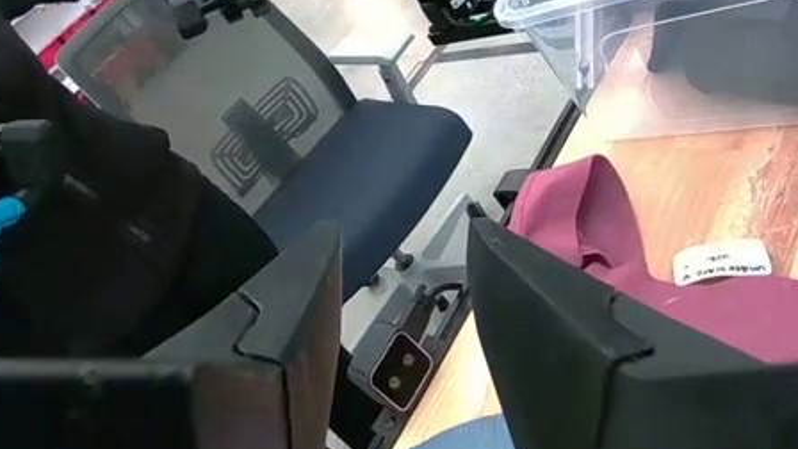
As the frame is displayed, does the white tag sit down or up from the black cloth located at (768, 52)?
Down
For horizontal centring in the photo, must the white tag travel left or right?
Left
right or left: which way should the black cloth located at (768, 52) be moved, in this photo, to come into line with the gripper?
Left
